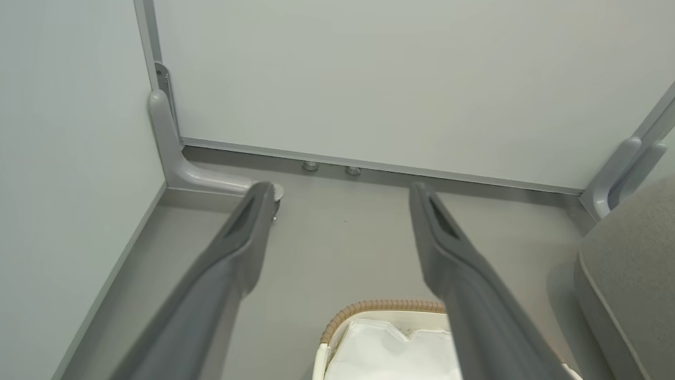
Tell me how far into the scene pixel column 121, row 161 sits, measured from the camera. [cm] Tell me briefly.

Measured from the camera, pixel column 121, row 161 is 45.0cm away.

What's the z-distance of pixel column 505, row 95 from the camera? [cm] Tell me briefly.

From the viewpoint of this photo, pixel column 505, row 95 is 64.4cm away.

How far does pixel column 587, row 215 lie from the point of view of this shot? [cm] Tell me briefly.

From where the picture was taken, pixel column 587, row 215 is about 87.8cm away.

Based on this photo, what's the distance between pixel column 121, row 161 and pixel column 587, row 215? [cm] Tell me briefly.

From pixel column 121, row 161 to pixel column 587, row 215 it is 104.4cm.

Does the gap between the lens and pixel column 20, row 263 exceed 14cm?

yes

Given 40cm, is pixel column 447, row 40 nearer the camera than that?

no

